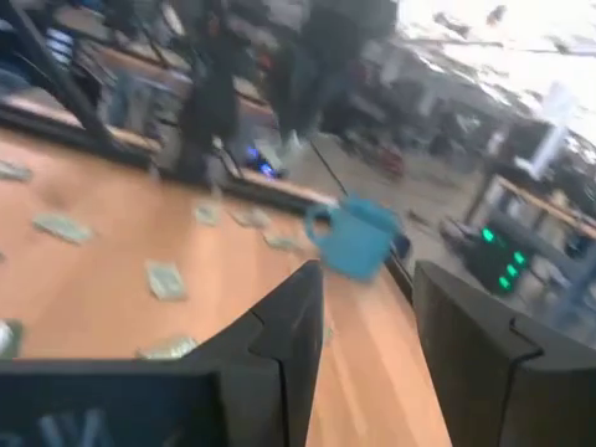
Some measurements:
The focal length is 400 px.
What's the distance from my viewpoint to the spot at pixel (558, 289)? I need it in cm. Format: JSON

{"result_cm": 304.5}

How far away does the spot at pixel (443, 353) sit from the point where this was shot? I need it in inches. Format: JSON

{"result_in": 3.3}

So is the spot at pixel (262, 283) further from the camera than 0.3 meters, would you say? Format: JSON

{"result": true}

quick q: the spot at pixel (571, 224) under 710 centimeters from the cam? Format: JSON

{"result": true}

